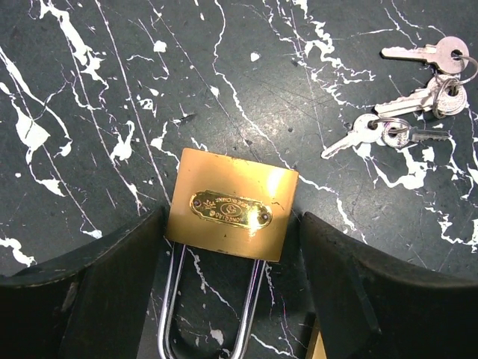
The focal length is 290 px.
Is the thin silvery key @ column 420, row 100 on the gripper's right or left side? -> That's right.
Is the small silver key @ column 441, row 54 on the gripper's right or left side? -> That's right.
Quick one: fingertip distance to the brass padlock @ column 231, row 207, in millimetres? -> Distance is 16mm.
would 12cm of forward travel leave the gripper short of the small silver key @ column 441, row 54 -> no
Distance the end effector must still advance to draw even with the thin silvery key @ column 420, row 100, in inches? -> Around 1.8in to go.
